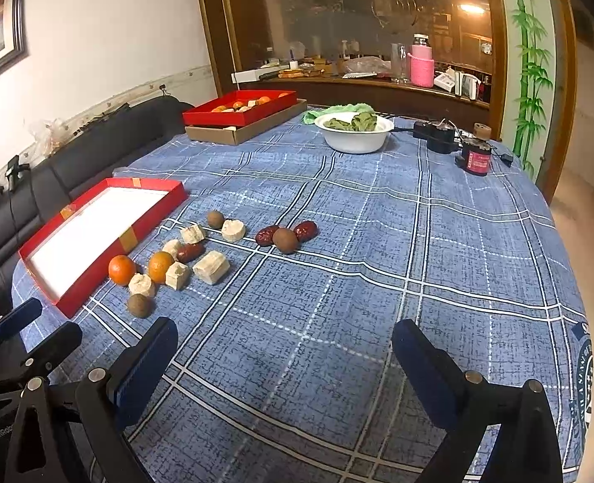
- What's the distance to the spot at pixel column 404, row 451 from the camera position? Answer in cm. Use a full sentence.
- From the lens, the spot at pixel column 404, row 451 is about 11.2 centimeters away.
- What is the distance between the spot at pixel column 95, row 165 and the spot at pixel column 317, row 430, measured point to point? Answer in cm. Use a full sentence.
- As the crow flies, the spot at pixel column 95, row 165 to the spot at pixel column 317, row 430 is 145.1 centimeters.
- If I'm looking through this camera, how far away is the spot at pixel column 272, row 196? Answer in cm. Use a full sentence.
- Seen from the camera, the spot at pixel column 272, row 196 lies at a depth of 34.7 centimeters.
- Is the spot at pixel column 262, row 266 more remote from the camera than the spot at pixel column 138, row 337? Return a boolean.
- true
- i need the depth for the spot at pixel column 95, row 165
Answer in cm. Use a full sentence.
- The spot at pixel column 95, row 165 lies at roughly 98.9 centimeters from the camera.
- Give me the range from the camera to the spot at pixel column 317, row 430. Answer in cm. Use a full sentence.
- The spot at pixel column 317, row 430 sits 13.2 centimeters from the camera.
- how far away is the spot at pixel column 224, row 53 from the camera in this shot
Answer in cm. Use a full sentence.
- The spot at pixel column 224, row 53 has a depth from the camera of 124.7 centimeters.
